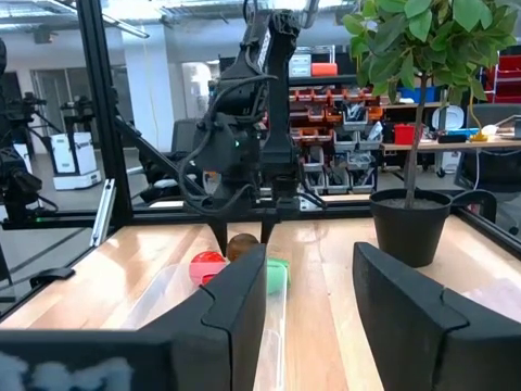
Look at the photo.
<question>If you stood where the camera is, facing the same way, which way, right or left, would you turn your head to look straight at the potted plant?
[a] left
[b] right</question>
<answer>[b]</answer>
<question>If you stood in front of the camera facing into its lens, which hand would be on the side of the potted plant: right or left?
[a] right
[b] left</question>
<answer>[b]</answer>
